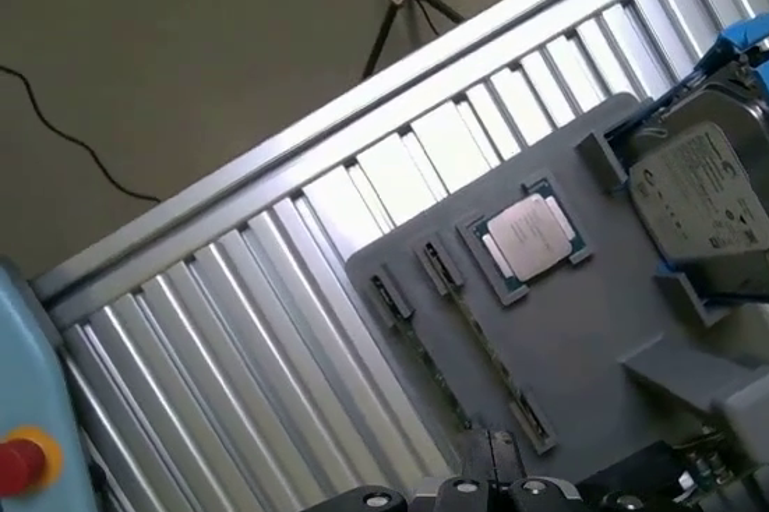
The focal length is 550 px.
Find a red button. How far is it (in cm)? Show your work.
Position in the image: (23, 461)
Edges: (23, 440), (23, 491)
Size in pixels = 491 - 440 = 51 px
Real size ≈ 2.7 cm
Depth = focal length · real size / size in pixels = 550 · 2.7 / 51 = 29.1 cm
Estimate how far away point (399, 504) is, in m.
0.102
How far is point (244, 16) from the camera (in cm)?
113.2
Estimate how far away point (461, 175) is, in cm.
34.5
